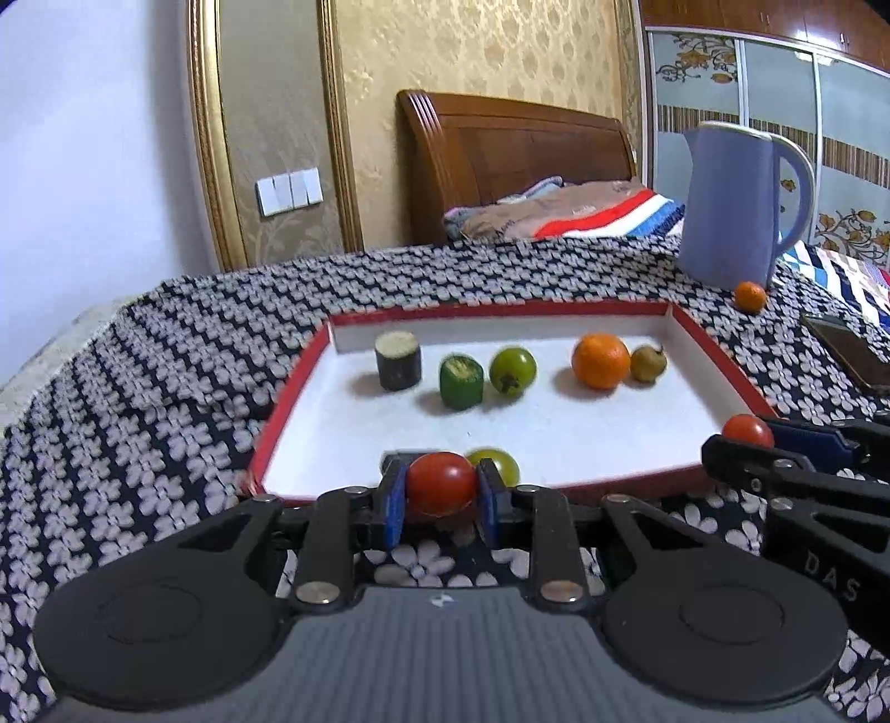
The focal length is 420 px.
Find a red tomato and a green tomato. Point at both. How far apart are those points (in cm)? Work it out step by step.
Red tomato: pixel (440, 480), depth ≈ 13.1 cm
Green tomato: pixel (511, 372), depth ≈ 28.0 cm
Difference across the image ≈ 5.9 cm
Depth difference = 28.0 − 13.1 = 14.9 cm
Distance = √(difference across the image² + depth difference²) = √(5.9² + 14.9²) = 16.0 cm
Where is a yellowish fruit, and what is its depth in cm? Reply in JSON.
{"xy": [647, 360], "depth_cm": 28.7}
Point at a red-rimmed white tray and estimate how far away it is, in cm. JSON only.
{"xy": [573, 437], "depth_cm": 25.6}
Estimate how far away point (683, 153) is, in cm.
267.1
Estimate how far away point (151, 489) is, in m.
0.232
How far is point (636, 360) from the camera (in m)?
0.292
